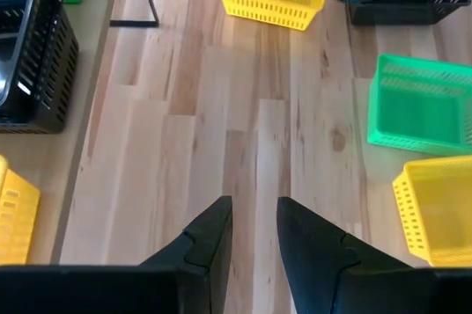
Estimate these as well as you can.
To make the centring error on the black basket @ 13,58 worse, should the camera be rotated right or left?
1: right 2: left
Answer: 1
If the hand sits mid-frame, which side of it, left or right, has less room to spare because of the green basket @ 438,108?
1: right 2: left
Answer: 1
